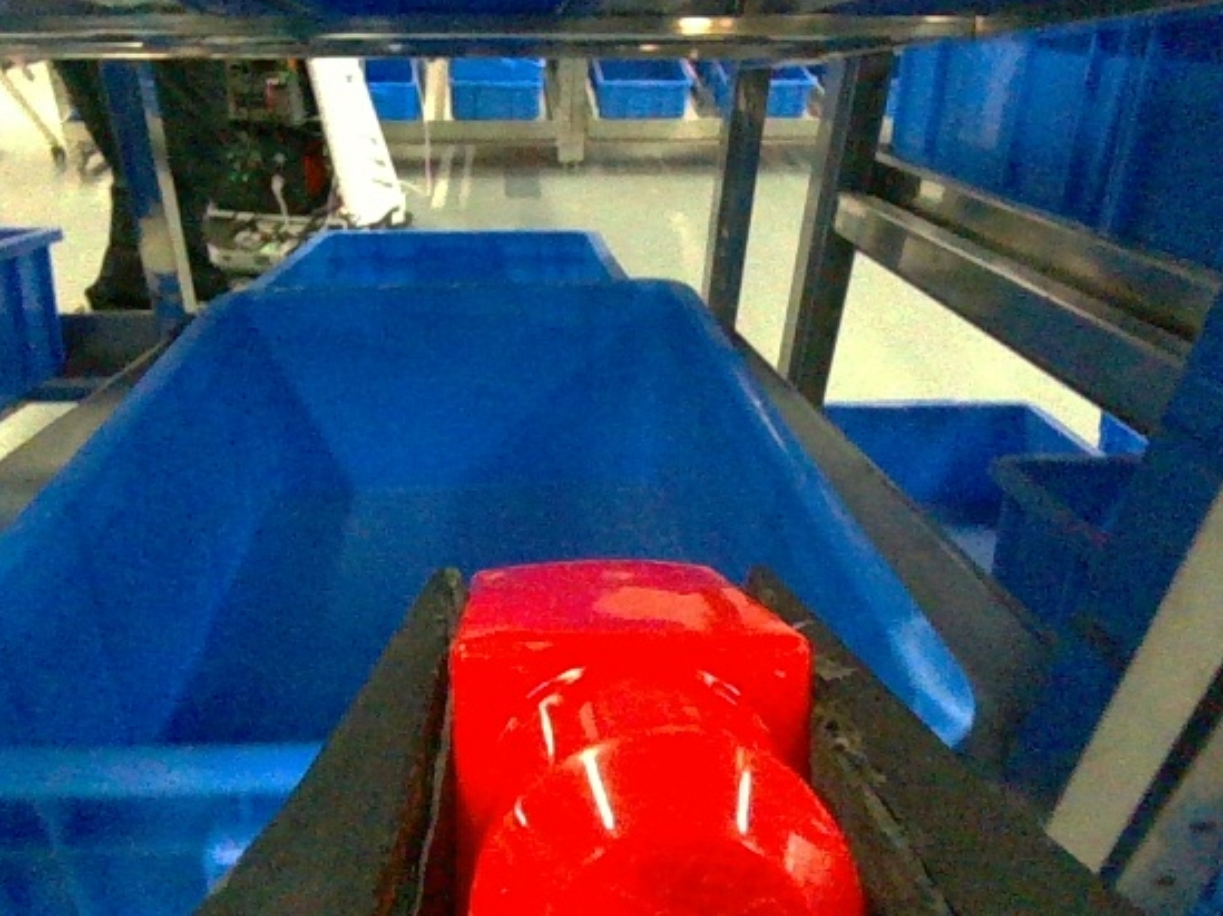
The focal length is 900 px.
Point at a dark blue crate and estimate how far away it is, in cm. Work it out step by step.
Pixel: (341, 259)
Opposite edges: (288, 260), (608, 254)
Size in pixels = √((608 − 288)² + (260 − 254)²) = 320 px
True size ≈ 34.5 cm
Distance from the camera = focal length × true size ÷ size in pixels = 900 × 34.5 ÷ 320 = 97.0 cm
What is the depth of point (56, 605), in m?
0.348
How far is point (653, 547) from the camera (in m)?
0.620
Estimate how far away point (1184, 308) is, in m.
0.536
